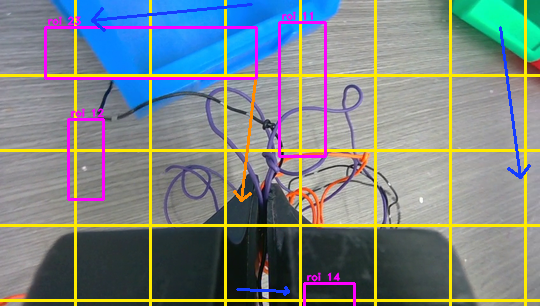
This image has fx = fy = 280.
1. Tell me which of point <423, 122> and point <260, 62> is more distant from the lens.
point <423, 122>
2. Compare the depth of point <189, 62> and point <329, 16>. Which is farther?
point <329, 16>
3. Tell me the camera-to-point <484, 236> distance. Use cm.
approximately 32.2 cm
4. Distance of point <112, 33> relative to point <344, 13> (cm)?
approximately 22.0 cm
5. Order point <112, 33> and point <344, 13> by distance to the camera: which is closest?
point <112, 33>
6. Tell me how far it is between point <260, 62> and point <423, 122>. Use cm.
approximately 18.9 cm
